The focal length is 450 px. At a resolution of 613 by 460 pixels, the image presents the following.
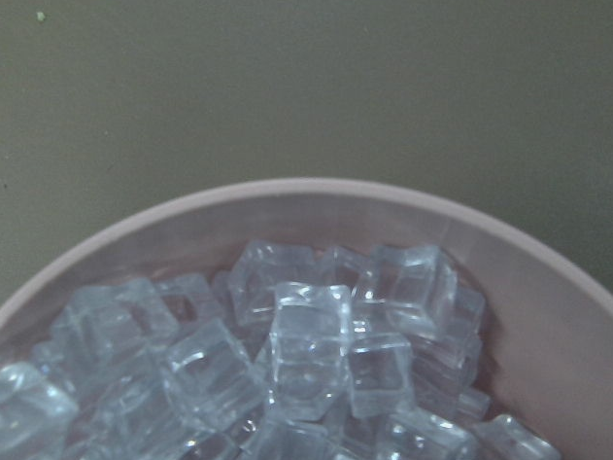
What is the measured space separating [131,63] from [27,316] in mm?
135

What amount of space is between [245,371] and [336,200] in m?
0.060

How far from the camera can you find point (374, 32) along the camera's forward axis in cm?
20.6

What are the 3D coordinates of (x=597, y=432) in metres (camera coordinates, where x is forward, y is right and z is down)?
(0.137, 0.089, 0.062)

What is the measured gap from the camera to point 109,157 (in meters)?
0.206

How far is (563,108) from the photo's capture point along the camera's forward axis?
202 mm

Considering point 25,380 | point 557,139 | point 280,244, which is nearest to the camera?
point 25,380

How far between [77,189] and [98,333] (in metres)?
0.104

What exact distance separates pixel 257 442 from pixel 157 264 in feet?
0.194

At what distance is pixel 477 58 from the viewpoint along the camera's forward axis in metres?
0.204

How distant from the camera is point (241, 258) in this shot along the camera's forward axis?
144 millimetres

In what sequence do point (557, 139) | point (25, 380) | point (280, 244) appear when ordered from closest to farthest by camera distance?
point (25, 380)
point (280, 244)
point (557, 139)

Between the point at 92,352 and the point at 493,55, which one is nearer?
the point at 92,352

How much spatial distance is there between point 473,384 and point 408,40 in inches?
5.85

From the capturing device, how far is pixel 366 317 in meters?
0.139

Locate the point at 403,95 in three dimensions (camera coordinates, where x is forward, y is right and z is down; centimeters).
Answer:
(20.4, 4.4, -6.1)

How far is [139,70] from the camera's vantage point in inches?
8.17

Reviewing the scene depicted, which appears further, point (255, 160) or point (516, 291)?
point (255, 160)

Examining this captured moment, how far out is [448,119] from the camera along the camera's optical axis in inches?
8.01

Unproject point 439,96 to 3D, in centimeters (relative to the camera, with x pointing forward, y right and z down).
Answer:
(20.4, 6.0, -6.0)

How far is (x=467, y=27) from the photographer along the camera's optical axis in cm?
20.5

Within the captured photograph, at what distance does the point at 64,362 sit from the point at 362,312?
0.085 meters

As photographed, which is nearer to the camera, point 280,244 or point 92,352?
point 92,352
